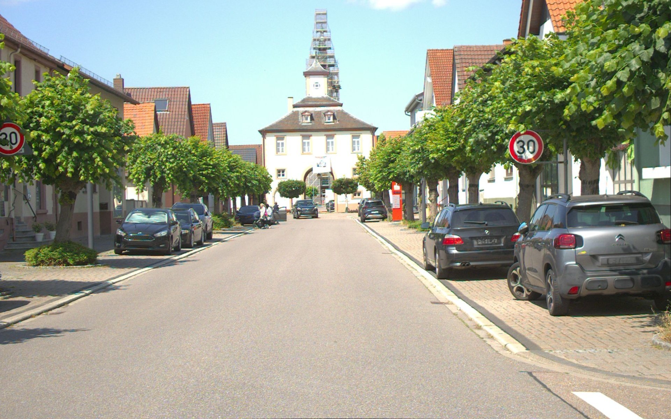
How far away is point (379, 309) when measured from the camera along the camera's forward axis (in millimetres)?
17908

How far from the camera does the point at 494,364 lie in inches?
461

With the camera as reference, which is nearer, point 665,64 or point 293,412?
point 293,412

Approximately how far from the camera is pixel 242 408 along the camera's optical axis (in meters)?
8.77

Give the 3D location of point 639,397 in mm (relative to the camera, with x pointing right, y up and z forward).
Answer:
(2491, -1558, 9741)

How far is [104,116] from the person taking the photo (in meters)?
30.2

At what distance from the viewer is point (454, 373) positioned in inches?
438

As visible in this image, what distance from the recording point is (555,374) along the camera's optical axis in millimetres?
11167

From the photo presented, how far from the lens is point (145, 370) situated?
1119 cm

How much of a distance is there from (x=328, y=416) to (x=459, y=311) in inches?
380

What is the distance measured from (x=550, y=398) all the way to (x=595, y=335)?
4.95 meters

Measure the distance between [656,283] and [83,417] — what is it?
30.3 feet

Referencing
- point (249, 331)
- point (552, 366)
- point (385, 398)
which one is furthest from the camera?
point (249, 331)

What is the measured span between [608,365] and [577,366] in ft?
0.98

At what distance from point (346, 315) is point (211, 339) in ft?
11.5

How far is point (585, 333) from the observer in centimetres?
1441

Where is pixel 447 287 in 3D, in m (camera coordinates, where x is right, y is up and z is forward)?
(2.12, -1.52, 22.24)

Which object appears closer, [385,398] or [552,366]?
[385,398]

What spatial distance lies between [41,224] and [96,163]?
41.3 ft

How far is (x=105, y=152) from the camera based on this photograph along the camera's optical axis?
29.6 m

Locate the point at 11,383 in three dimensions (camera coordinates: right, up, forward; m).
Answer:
(-2.87, -1.58, 10.68)

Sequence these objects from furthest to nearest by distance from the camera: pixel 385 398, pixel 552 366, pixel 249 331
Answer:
1. pixel 249 331
2. pixel 552 366
3. pixel 385 398

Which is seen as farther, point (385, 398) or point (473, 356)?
point (473, 356)
